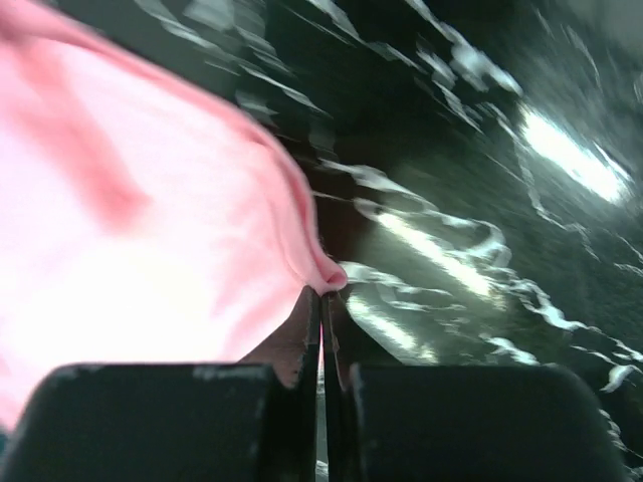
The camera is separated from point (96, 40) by 0.202 m.
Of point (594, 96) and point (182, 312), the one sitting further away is point (182, 312).
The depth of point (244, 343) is 0.232 m.
